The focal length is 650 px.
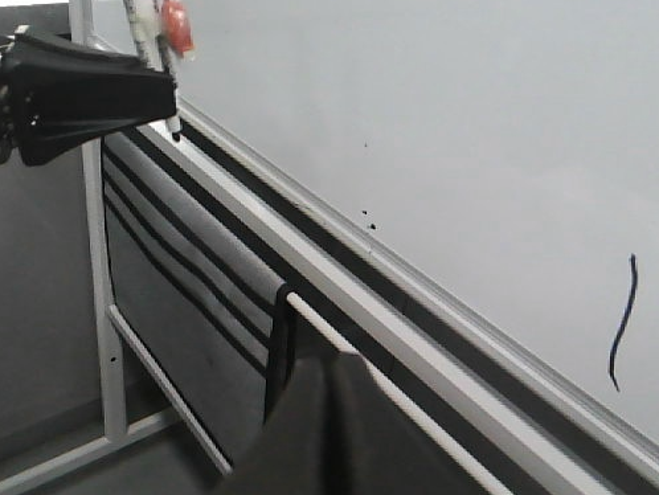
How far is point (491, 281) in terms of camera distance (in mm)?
370

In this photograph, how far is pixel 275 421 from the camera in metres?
0.089

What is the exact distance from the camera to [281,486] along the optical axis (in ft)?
0.245

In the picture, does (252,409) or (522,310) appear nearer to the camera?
(522,310)

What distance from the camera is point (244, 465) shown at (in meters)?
0.080

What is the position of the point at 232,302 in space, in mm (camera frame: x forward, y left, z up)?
(628, 94, -53)

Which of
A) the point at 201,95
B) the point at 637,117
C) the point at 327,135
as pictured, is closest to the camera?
the point at 637,117

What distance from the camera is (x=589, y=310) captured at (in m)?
0.325

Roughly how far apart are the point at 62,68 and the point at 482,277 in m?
0.244

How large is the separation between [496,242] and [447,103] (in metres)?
0.082

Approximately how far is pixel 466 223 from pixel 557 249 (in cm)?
5.9

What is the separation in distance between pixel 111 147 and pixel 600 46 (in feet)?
2.006

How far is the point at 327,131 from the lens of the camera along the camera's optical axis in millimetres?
452

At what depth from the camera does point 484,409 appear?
0.396m

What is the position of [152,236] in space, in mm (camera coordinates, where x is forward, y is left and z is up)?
(731, 199, 13)

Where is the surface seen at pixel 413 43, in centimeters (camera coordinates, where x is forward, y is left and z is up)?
(36.8, -4.8, 11.7)

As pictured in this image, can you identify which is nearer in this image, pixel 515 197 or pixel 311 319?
pixel 515 197

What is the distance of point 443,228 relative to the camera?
38.8 cm

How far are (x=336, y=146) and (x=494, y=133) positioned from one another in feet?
0.444

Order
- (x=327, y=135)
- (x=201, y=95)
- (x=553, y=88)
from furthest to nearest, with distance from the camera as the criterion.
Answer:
(x=201, y=95) > (x=327, y=135) > (x=553, y=88)

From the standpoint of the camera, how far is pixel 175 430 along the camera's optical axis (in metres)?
1.260

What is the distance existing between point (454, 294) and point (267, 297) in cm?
22.2

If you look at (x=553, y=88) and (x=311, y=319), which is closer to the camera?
(x=553, y=88)
